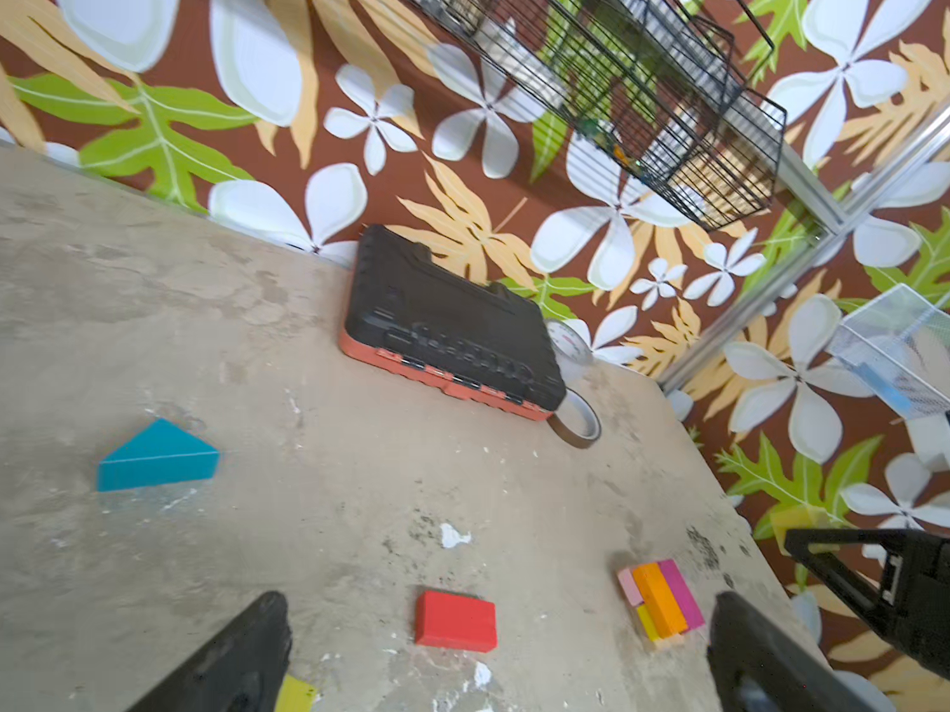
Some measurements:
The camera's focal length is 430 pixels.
How far must I translate sideways so my jaws align with the teal wedge?
20.2 cm left

Is the teal wedge beyond where the jaws end up after a 9 cm advance along their pointing direction? Write 1 for yes and 0 for no.
1

Ignoring left-right and up-down, how far ahead of the fingers along the tool axis is the tower?
~20.7 cm

